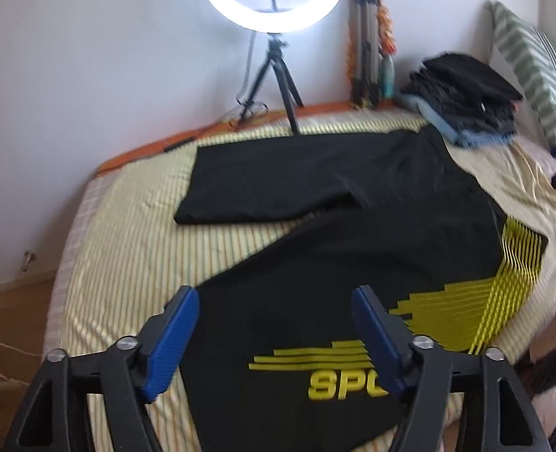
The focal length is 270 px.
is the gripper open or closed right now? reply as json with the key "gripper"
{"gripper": "open"}
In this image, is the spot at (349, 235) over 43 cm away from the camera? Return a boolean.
False
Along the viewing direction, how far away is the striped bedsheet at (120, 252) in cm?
31.4 cm.
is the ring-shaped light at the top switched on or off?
it's on, glowing bright white.
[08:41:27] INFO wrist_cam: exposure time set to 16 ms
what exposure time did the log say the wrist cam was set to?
it was set to 16 ms.
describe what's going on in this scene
a dark long-sleeved top with yellow stripes and lettering is spread out on a bed with a striped sheet, with the gripper's two blue-padded fingers in front of it. behind it there's a lit ring light on a tripod against a pale wall. a pile of dark clothes and some blue denim sits at the upper right, next to a striped cushion or piece of fabric.
